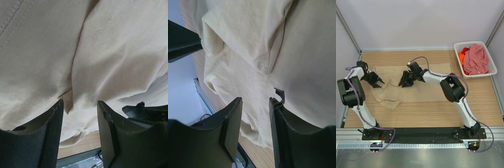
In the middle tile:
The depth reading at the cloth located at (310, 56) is 10.8cm.
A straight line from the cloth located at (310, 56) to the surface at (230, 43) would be 8.2cm long.
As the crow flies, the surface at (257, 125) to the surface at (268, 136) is 2.8cm.
